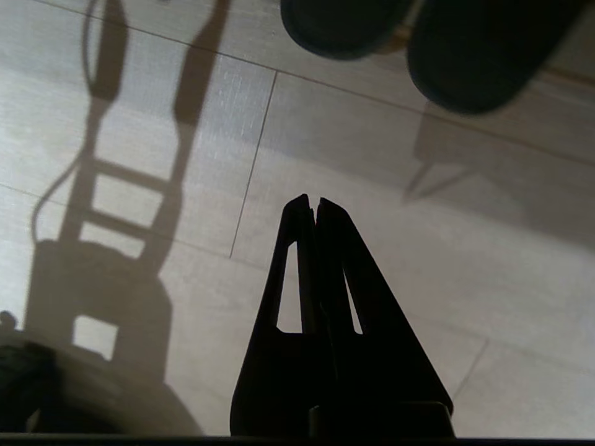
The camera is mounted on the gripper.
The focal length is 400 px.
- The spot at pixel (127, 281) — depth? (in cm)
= 45.0
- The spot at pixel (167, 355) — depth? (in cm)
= 47.7
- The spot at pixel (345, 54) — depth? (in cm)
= 25.6
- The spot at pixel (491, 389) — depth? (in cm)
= 43.3
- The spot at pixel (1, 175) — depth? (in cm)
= 42.4
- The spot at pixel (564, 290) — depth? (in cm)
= 38.6
